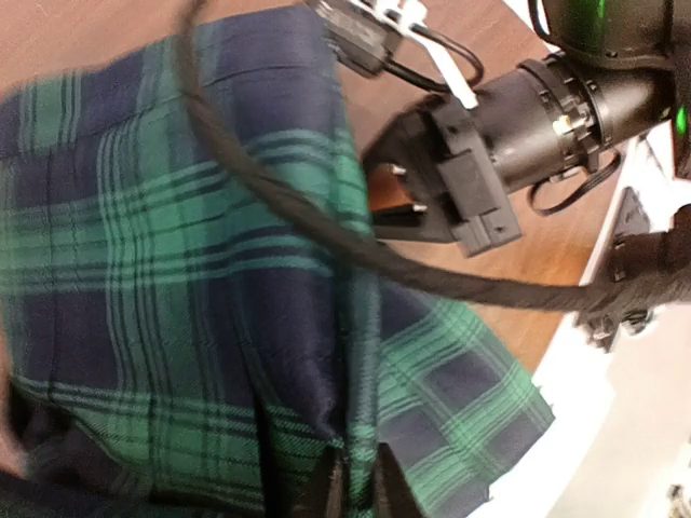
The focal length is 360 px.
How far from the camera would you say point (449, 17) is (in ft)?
0.912

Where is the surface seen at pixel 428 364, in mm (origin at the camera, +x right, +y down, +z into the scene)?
(41, 53, 198)

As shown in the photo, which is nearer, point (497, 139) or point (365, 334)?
point (365, 334)

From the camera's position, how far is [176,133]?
5.11 inches

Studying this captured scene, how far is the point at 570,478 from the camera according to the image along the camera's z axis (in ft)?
0.977

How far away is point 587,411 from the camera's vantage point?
1.004ft

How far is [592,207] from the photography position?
12.68 inches

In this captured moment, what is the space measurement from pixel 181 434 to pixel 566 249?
0.335m

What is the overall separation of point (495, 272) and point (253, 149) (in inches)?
8.68

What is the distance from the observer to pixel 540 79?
0.129 meters

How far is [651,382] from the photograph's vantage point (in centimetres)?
35.6

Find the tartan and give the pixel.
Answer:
(356,475)

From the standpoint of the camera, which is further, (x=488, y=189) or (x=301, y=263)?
(x=488, y=189)

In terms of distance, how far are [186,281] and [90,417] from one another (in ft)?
0.290

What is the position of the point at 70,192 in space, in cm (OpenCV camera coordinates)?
(-13.9, -3.8, 13.8)

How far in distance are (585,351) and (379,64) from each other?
324 mm

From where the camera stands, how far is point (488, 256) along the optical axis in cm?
27.2

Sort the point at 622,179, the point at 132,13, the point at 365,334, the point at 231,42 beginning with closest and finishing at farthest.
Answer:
the point at 365,334
the point at 231,42
the point at 132,13
the point at 622,179
